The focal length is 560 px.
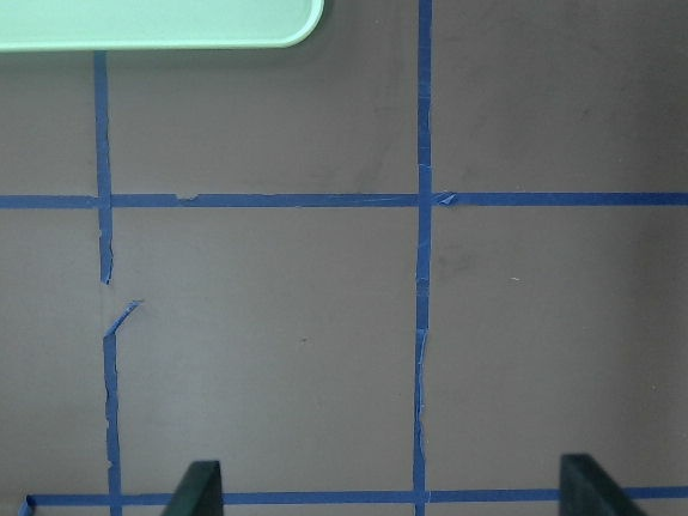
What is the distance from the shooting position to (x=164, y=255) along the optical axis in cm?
42.8

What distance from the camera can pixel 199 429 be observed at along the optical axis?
0.44 m

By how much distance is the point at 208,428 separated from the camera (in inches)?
17.36

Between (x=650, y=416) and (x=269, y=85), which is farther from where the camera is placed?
(x=650, y=416)

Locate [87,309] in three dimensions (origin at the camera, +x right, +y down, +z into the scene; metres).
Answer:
(-0.198, 0.040, 0.430)

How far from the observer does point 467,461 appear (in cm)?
45.1

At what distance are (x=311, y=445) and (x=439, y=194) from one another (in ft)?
0.74

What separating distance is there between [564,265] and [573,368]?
0.277 ft

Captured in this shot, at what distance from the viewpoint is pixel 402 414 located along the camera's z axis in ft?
1.46

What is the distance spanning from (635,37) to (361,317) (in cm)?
29.9

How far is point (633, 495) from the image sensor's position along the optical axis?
458 millimetres

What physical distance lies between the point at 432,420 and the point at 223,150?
270 mm

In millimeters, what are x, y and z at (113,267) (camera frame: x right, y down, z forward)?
(-178, 7, 428)

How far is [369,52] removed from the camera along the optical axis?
1.379 ft

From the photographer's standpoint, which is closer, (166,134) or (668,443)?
(166,134)

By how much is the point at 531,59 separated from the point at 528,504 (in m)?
0.36

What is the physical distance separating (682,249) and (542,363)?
14.2 centimetres

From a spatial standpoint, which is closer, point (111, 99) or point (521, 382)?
point (111, 99)

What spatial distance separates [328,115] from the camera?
424 millimetres

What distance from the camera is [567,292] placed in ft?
1.45

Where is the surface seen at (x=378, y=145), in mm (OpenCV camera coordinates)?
(27, -86, 427)
